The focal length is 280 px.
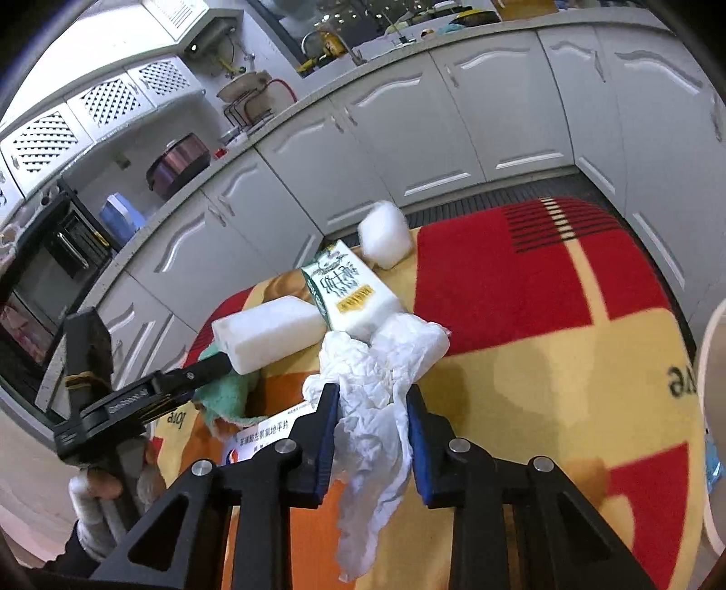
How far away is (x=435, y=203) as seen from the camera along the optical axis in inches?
48.47

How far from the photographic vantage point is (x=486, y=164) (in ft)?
3.310

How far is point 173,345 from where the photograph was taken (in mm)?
704

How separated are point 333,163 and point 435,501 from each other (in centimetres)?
134.8

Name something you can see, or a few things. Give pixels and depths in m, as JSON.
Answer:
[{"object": "crumpled white tissue", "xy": [377, 377], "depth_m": 0.113}]

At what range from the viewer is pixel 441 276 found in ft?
0.701

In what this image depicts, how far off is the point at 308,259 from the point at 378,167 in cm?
57.3

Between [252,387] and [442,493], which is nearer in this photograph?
[442,493]

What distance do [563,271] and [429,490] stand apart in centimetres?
17.1

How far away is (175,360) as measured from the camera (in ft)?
2.312

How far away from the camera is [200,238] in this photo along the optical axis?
83.5 cm

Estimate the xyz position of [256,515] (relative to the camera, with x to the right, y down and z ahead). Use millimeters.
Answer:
(-24, 43, 48)

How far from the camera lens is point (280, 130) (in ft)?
3.338

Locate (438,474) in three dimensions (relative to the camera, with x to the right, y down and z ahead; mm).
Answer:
(20, 41, 66)

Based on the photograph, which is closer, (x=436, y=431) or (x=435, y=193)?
(x=436, y=431)

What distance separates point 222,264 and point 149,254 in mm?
294

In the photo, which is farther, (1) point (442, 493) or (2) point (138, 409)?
(2) point (138, 409)

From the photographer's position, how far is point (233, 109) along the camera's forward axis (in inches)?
49.73
